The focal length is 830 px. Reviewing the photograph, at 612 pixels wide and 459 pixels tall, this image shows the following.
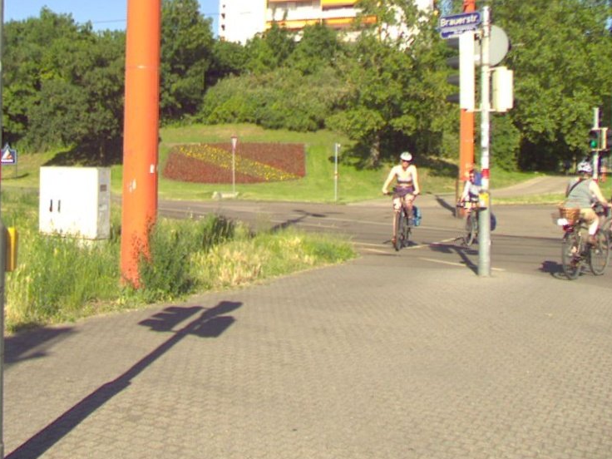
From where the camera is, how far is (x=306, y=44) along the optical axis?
225 ft

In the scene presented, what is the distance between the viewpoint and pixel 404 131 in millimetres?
50788

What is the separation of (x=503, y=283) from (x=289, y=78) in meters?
52.1

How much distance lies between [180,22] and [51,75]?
40.3ft

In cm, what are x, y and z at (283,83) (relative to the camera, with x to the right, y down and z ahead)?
(-169, -1036, 6118)

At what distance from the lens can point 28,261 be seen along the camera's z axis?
9478 millimetres

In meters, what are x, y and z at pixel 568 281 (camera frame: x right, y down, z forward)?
(3.41, 0.64, 12.18)

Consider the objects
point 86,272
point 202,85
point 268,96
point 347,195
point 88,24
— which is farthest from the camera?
point 88,24

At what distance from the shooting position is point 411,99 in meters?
52.7

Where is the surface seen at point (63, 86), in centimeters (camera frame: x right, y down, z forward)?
(-1529, -871, 5062)

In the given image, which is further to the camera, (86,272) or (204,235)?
(204,235)

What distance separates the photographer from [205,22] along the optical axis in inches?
2315

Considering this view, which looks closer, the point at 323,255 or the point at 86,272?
the point at 86,272

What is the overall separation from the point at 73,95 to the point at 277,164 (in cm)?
1353

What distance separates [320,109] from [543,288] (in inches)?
1908

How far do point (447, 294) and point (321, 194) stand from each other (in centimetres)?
3590

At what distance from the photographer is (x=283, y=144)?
56.9 m

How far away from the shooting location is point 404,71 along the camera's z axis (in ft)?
168

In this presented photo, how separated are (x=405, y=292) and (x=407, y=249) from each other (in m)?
6.23

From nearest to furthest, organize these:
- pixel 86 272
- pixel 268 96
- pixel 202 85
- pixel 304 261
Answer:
pixel 86 272 → pixel 304 261 → pixel 268 96 → pixel 202 85

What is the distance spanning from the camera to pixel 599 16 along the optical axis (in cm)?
7458

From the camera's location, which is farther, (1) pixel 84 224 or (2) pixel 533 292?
(1) pixel 84 224

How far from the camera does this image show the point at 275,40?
67671mm
